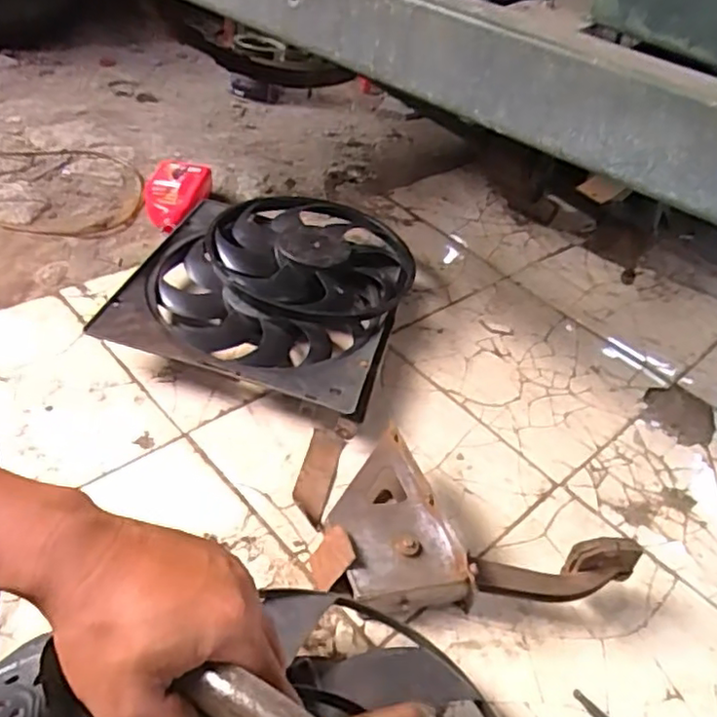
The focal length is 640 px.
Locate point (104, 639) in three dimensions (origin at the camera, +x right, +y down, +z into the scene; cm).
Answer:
(-10.5, 11.7, 26.7)

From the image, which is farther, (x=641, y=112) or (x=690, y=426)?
(x=690, y=426)

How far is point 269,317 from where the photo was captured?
1042mm

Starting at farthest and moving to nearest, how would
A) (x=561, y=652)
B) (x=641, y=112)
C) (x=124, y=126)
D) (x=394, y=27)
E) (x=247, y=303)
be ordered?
(x=124, y=126) > (x=247, y=303) > (x=561, y=652) > (x=394, y=27) > (x=641, y=112)

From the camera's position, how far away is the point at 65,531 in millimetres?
281

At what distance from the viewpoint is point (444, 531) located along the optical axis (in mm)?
779

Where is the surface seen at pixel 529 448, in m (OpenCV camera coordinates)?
(0.268, 0.141, 1.011)

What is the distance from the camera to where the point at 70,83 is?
1.516 meters

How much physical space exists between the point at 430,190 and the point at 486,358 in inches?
20.62

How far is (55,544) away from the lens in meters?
0.275

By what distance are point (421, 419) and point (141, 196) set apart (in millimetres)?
710

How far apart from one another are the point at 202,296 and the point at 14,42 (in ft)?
3.401

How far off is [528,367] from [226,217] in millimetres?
600

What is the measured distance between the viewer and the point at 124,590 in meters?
0.273

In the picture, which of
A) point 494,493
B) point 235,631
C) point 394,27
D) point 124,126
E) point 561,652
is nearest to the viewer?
point 235,631

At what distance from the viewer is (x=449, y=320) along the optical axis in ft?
3.945

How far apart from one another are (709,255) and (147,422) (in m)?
1.264

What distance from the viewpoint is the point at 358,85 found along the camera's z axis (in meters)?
1.817

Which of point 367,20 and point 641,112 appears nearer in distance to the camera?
point 641,112

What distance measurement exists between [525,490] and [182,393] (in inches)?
20.83

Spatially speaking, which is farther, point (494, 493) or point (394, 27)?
point (494, 493)

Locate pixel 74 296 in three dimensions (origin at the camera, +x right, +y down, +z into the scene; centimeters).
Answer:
(-46.3, -10.1, 105.0)

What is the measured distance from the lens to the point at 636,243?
146.3cm
